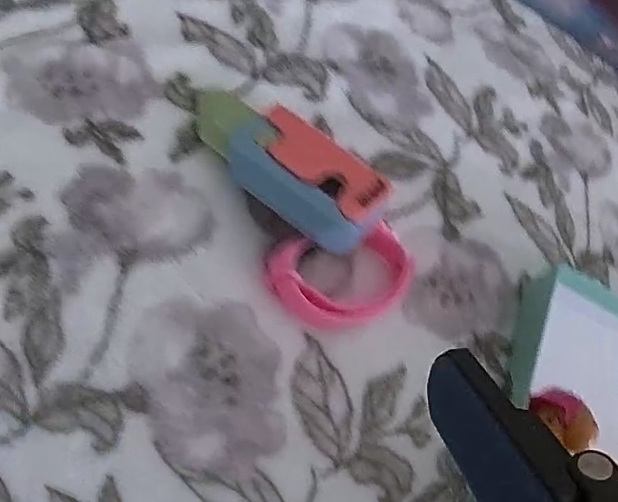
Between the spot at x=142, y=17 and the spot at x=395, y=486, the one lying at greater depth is the spot at x=142, y=17.
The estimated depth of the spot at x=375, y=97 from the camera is 28.8 cm.
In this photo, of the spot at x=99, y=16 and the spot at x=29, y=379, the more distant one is the spot at x=99, y=16.
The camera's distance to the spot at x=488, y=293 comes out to 27.2 cm.
